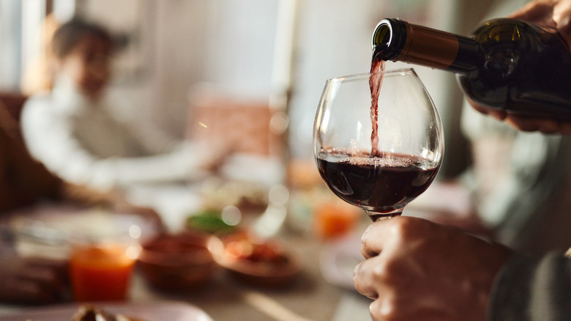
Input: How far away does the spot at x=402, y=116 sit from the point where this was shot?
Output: Approx. 23.5 in
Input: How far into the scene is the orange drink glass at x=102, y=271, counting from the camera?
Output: Approx. 31.4 in
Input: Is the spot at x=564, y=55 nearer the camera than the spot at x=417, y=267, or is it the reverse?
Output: The spot at x=417, y=267
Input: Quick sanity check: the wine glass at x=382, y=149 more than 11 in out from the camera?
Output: Yes
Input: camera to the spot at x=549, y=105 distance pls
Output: Approx. 26.6 in
